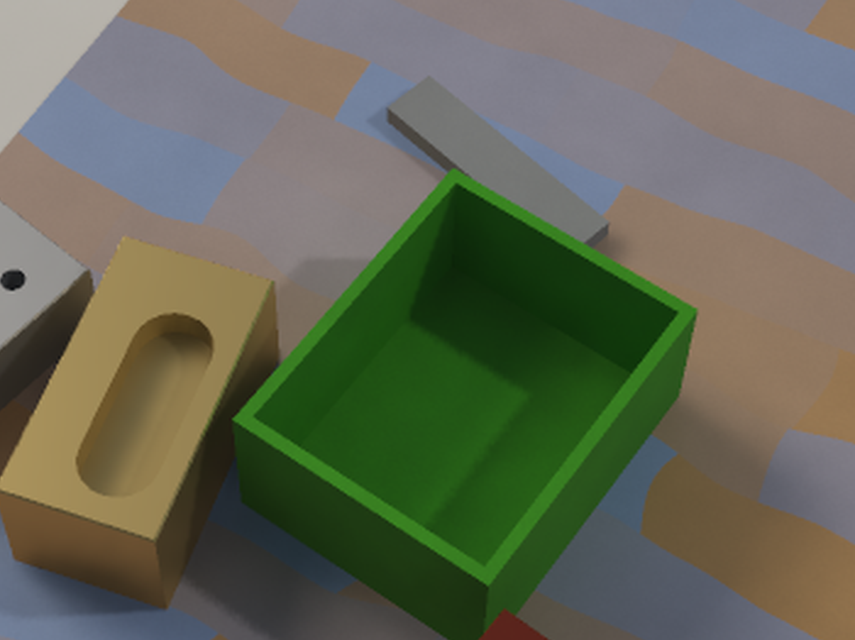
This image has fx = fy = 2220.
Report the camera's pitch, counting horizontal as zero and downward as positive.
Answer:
~58°
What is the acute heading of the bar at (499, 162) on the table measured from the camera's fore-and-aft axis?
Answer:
~46°
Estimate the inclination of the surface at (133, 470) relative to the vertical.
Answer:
~90°
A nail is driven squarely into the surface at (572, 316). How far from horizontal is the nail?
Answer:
~0°
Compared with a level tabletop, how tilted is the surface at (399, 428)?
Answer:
~0°
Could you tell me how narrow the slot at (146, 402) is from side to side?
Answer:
~0.02 m
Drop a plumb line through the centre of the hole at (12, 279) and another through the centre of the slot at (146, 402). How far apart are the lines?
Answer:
~0.05 m
